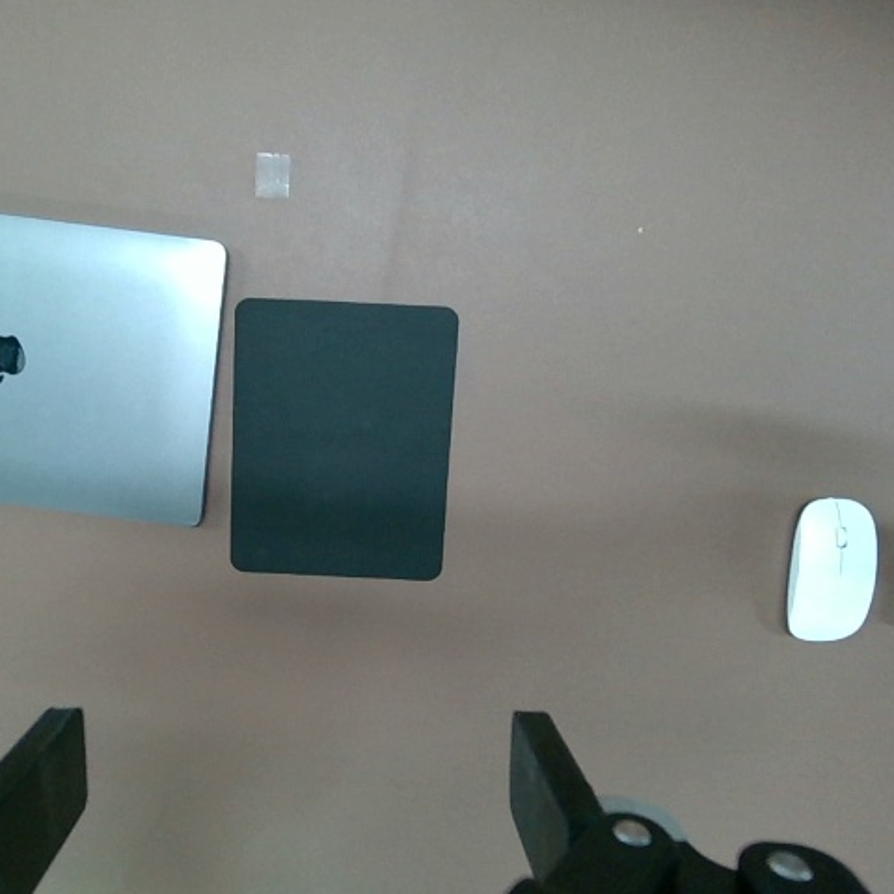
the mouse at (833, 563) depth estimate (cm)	53.2
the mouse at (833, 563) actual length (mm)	110
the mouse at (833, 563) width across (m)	0.063
